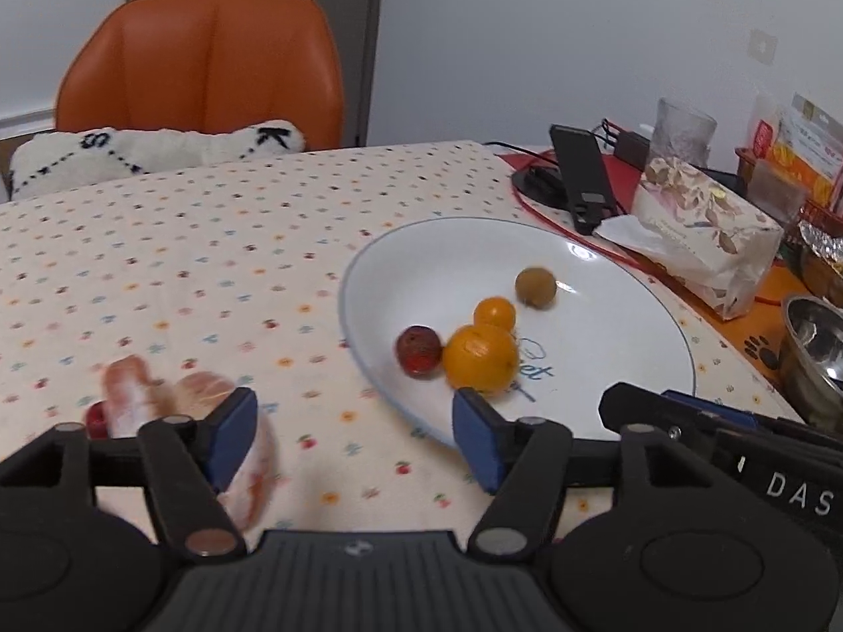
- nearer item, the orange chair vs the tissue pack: the tissue pack
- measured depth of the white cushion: 0.651 metres
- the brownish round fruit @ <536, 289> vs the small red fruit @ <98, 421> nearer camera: the small red fruit
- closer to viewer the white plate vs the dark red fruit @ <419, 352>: the dark red fruit
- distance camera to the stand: 0.439 metres
